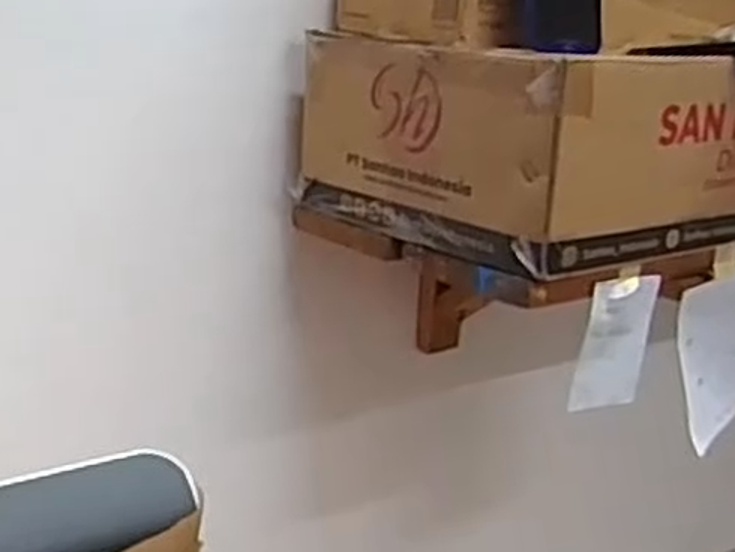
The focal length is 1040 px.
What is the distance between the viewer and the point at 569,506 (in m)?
1.440

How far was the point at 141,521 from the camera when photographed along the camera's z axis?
61.7 centimetres

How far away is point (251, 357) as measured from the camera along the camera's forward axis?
3.380 feet

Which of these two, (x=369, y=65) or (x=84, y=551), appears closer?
(x=84, y=551)

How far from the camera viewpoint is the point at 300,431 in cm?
112.3

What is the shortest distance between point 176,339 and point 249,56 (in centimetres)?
27.6

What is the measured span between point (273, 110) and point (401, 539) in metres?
0.569

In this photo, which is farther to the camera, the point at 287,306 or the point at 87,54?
the point at 287,306

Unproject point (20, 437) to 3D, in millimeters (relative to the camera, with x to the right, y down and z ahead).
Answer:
(-320, 148, 937)

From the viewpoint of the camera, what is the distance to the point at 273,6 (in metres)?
0.913

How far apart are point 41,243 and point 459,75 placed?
0.393 m

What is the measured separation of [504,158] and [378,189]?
0.451 ft

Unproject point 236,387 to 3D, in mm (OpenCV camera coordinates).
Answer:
(-133, 111, 1034)

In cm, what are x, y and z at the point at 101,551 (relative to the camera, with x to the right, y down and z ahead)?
(-15.6, 16.1, 60.1)

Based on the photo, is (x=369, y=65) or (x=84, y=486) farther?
(x=369, y=65)

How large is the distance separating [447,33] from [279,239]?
26.9 centimetres

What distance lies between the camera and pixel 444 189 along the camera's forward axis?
0.800 m

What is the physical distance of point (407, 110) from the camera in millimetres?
818

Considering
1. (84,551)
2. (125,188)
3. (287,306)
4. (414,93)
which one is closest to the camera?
(84,551)

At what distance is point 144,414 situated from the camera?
3.244 ft

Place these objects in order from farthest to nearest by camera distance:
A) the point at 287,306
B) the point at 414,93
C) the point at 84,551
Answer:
1. the point at 287,306
2. the point at 414,93
3. the point at 84,551

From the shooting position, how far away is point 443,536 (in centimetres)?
128.9

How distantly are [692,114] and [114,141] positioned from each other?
0.467 m
